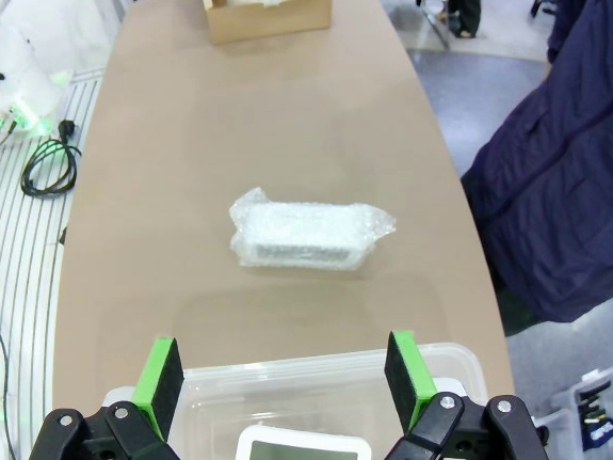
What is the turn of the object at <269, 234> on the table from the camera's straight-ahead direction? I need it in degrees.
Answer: 84
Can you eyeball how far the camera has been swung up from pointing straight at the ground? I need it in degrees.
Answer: 27
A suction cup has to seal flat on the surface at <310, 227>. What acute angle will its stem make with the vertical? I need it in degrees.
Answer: 4
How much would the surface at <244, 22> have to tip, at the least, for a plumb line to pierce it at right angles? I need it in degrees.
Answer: 90
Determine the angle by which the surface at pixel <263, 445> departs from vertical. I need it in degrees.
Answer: 89
